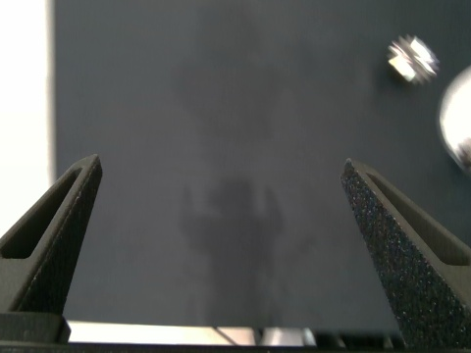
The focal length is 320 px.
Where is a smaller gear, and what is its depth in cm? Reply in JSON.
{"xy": [412, 59], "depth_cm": 36.4}
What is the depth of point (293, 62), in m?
0.40
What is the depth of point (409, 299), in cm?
8.5
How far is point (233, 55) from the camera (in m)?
0.41
